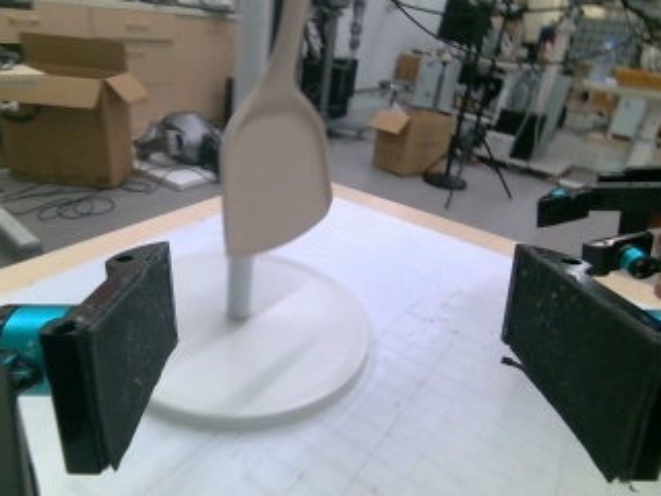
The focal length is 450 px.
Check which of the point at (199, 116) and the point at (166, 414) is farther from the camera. point at (199, 116)
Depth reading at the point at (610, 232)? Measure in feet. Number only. 8.3
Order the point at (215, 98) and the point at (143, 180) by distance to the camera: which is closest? point at (143, 180)
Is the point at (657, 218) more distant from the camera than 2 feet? No.
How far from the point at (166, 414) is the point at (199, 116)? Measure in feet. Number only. 8.1
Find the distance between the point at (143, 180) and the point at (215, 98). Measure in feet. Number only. 3.9
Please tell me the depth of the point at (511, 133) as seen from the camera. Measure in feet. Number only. 11.6
